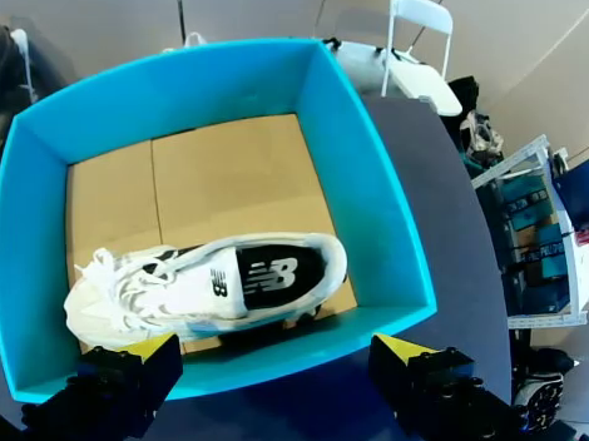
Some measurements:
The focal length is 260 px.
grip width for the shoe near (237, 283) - 0.07 m
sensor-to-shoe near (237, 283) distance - 0.19 m
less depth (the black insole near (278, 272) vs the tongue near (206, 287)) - the tongue
